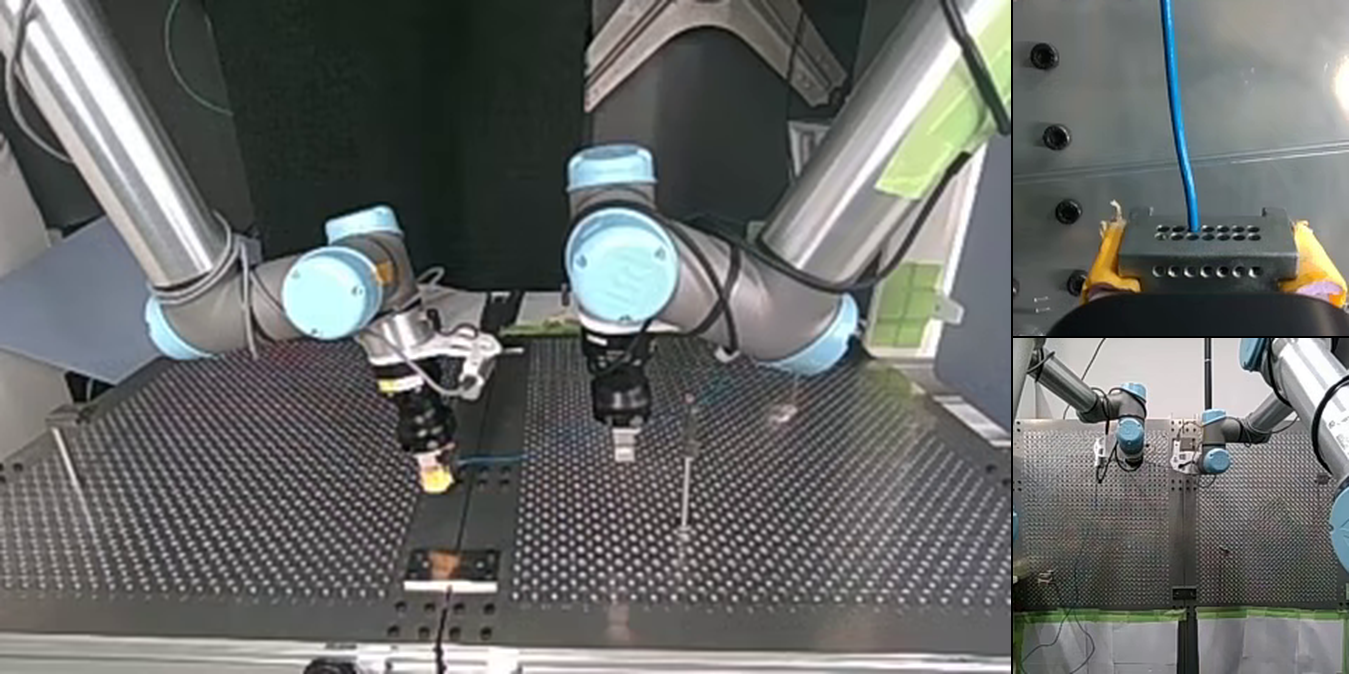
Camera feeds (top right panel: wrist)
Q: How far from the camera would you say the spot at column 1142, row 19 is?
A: 187 mm.
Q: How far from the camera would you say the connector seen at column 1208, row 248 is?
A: 112 mm.
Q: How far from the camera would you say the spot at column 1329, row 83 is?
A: 191 mm.
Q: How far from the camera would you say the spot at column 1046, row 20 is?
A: 188 mm.
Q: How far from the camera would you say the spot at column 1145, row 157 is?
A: 197 mm.
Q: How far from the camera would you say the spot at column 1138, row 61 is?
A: 190 mm.
